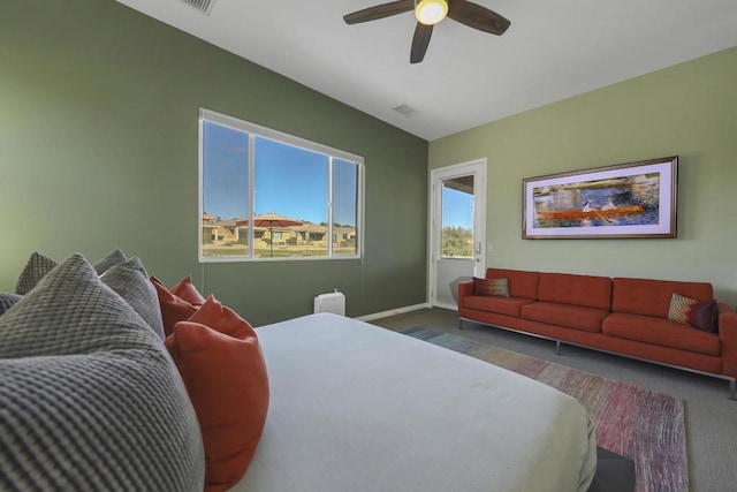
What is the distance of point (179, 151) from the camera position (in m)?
2.71

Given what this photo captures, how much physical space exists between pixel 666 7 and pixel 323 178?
357 centimetres

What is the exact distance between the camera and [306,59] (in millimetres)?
3059

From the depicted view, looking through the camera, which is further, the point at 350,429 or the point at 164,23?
the point at 164,23

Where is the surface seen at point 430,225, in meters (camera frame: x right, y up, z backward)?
(1.13, 0.38, -5.27)

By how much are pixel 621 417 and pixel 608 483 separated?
1.19 m

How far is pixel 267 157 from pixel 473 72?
2.53m

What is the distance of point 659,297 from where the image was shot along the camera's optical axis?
2.87m

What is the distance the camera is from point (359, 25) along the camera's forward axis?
2.56 m

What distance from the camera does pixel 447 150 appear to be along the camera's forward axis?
5.04 m

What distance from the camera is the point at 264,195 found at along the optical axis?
11.1 feet

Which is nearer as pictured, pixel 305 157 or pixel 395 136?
pixel 305 157

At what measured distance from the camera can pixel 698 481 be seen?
4.62 ft

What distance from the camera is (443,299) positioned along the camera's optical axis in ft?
16.8

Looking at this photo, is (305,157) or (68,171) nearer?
(68,171)

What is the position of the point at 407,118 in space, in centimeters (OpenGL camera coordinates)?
(59, 196, -439)

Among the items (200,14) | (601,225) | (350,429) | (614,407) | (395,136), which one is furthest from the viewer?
(395,136)

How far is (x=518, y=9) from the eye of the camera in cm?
234

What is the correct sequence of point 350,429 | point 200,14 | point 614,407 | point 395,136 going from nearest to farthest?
point 350,429 → point 614,407 → point 200,14 → point 395,136

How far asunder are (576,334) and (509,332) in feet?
3.04

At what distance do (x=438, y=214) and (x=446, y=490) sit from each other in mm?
4777

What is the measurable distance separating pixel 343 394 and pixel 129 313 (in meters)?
0.76

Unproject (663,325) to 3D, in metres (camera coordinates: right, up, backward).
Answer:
(2.59, -0.70, -2.51)
